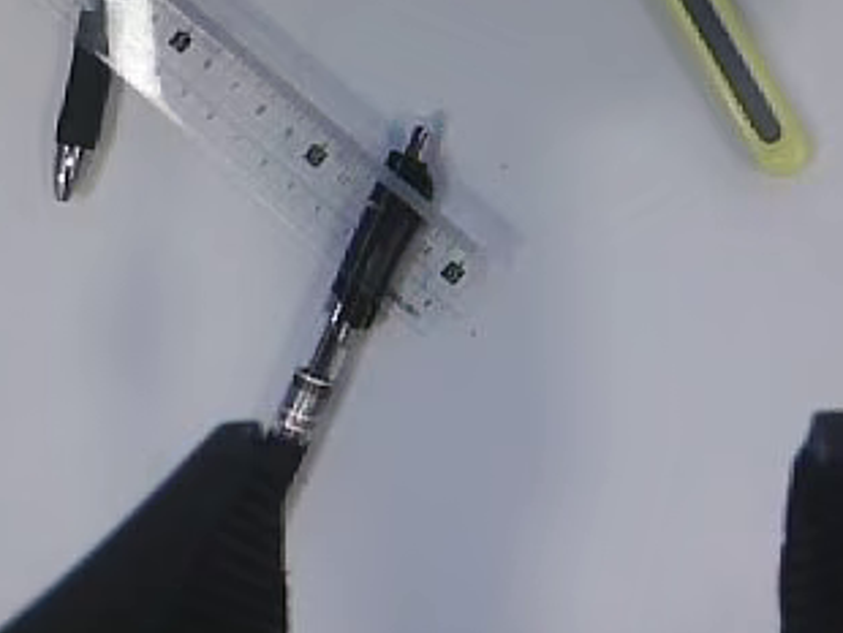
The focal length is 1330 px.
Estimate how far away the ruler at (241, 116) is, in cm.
36.3
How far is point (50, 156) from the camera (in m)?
0.383
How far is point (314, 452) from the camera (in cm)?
37.2
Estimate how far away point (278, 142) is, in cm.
36.7
